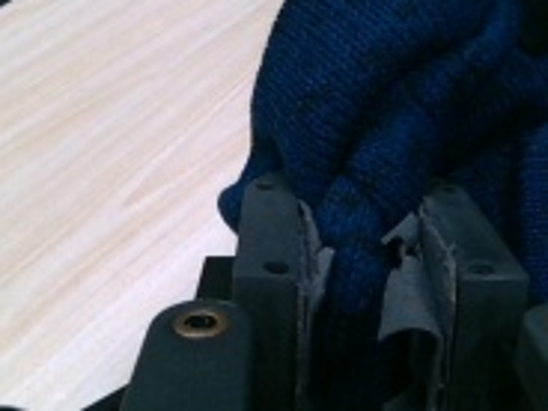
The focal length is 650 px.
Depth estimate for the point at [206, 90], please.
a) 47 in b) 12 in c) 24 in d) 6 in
b)
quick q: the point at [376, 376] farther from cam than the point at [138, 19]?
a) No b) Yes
a)
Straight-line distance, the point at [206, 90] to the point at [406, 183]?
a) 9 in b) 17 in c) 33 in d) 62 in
a)
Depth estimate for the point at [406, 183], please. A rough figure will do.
3 in
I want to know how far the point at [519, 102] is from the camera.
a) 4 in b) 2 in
a)
